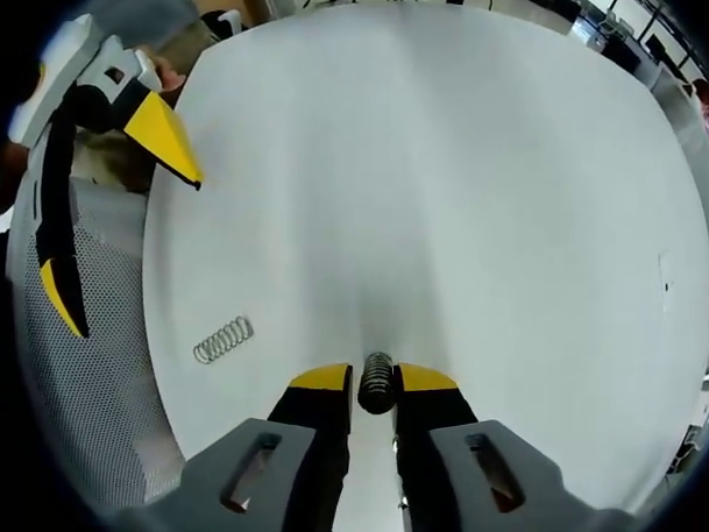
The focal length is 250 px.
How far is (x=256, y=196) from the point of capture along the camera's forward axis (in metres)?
0.167

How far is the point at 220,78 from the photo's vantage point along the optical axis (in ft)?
0.658

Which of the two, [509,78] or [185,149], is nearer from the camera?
[185,149]

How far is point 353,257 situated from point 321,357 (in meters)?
0.066

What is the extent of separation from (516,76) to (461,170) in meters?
0.176

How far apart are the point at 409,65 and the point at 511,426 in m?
0.323

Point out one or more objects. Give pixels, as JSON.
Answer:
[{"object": "spring", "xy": [377, 383]}]

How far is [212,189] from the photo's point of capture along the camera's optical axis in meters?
0.173

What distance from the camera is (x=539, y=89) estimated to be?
0.162 m

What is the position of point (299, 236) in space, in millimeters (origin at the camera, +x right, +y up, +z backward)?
(-36, 19, -159)

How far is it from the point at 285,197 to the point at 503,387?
201 millimetres

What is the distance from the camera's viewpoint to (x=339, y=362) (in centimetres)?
14.5

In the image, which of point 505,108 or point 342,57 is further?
point 342,57

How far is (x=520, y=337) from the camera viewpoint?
0.441 ft

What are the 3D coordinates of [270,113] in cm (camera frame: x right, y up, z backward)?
(-7.6, 13.4, -17.9)

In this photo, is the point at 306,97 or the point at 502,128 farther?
the point at 306,97

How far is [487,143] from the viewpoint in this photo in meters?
0.157

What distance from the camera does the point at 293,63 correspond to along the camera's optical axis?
0.622ft
